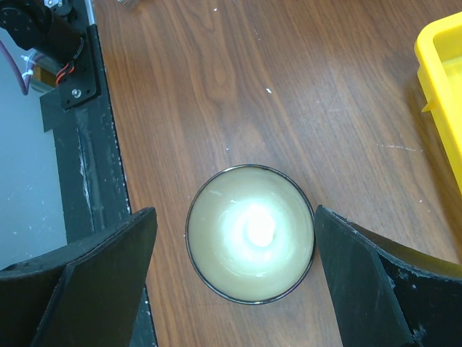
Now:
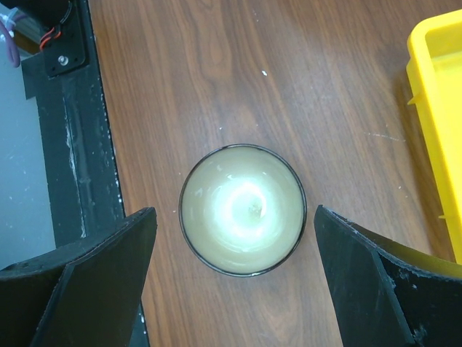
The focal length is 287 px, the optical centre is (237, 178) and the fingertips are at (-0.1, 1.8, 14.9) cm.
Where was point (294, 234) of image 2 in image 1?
[307, 255]
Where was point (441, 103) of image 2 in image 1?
[457, 109]
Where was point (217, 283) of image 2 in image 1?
[230, 310]
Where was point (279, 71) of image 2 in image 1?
[284, 88]
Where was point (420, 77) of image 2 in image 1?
[431, 82]
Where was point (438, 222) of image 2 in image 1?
out of view
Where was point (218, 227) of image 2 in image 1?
[227, 252]
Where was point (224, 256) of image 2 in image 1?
[235, 282]
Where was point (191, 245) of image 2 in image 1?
[200, 272]
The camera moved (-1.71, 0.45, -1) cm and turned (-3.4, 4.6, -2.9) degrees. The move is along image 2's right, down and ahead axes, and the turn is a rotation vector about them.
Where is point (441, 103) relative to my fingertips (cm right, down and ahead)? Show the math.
In image 1: (457, 109)
Lens distortion: small
Without the rotation = (457, 109) rotated by (3.4, -4.6, 2.9) degrees = (429, 105)
Shift in x = 429 − 441 = -12 px
Pixels from centre = 429 − 237 = 192 px
Depth = (focal length × move right − pixels from centre × move ahead) / shift = (287 × (-1.71) − 192 × (-1)) / (-12) = (-490.77 − (-192)) / (-12) = -298.77 / (-12) = 24.9 cm
Right of the camera ≈ 18.0 cm
Down from the camera ≈ -6.6 cm
Offset = (right, down, depth) − fingertips = (18.0, -6.6, 24.9) − (-0.1, 1.8, 14.9) = (18.1, -8.4, 10.0) cm
Between the fingers? no
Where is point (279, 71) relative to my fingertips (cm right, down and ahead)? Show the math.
In image 1: (284, 88)
Lens distortion: small
Without the rotation = (284, 88) rotated by (3.4, -4.6, 2.9) degrees = (266, 72)
Shift in x = 266 − 279 = -13 px
Pixels from centre = 266 − 237 = 29 px
Depth = (focal length × move right − pixels from centre × move ahead) / shift = (287 × (-1.71) − 29 × (-1)) / (-13) = (-490.77 − (-29)) / (-13) = -461.77 / (-13) = 35.5 cm
Right of the camera = (x − centre x) × depth / focal length = (279 − 237) × 35.5 / 287 = 5.2 cm
Down from the camera = (y − centre y) × depth / focal length = (71 − 178) × 35.5 / 287 = -13.2 cm
Offset = (right, down, depth) − fingertips = (5.2, -13.2, 35.5) − (-0.1, 1.8, 14.9) = (5.3, -15.0, 20.6) cm
Between the fingers? no
